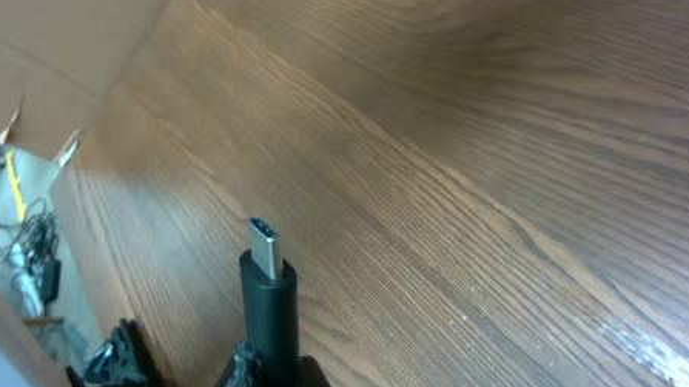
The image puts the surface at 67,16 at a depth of 29.3 inches.
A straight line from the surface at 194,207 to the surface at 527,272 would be 15.4 inches long.
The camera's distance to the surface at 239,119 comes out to 24.0 inches.
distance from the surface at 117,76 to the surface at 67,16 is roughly 4.9 inches
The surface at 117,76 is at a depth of 32.9 inches.
